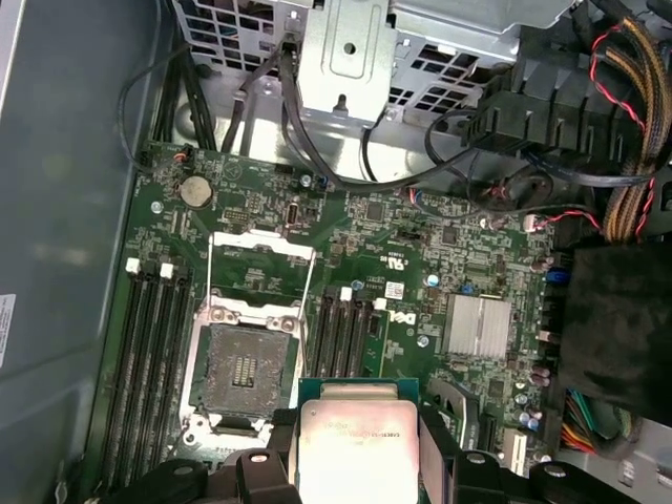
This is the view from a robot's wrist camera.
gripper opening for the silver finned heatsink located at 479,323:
4.5 cm
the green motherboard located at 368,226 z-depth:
29.7 cm
